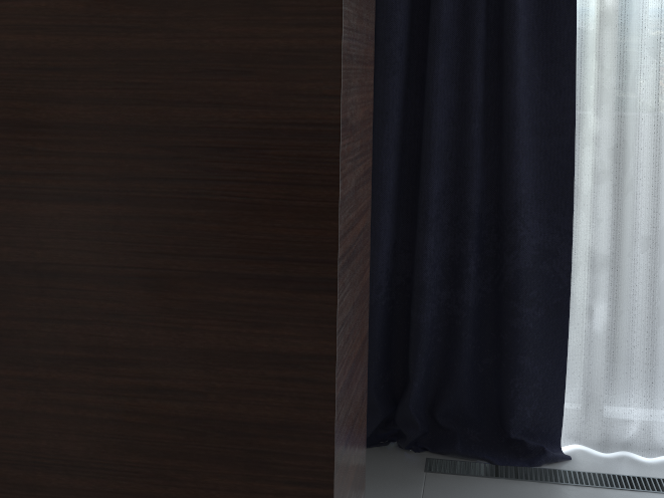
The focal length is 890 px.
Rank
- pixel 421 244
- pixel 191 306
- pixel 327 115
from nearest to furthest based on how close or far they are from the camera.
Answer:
pixel 327 115, pixel 191 306, pixel 421 244

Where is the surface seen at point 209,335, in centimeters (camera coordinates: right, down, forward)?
(-23, 16, 168)

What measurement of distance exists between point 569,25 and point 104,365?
6.70ft

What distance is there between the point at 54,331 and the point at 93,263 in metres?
0.16

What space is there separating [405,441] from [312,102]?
2.05m

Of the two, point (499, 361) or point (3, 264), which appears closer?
point (3, 264)

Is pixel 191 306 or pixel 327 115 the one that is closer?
pixel 327 115

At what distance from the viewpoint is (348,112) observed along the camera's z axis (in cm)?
163

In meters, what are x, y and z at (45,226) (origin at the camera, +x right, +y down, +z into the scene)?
(-0.54, -0.04, 1.69)

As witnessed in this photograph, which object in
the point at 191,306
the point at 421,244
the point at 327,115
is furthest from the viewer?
the point at 421,244

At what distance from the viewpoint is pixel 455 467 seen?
323 cm

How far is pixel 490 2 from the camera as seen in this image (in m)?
3.07

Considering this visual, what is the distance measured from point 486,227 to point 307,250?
1.74 m

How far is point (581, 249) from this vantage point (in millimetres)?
3231

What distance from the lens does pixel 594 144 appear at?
3.17m

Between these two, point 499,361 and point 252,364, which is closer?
point 252,364

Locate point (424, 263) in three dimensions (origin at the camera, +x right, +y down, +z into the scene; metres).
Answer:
(0.33, 0.05, 3.20)

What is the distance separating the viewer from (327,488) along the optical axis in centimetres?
170

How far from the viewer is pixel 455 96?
123 inches

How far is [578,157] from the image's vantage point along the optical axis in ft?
10.3

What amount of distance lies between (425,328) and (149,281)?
1.73 metres

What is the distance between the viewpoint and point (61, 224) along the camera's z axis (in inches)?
66.4

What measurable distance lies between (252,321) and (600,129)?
1.94 meters
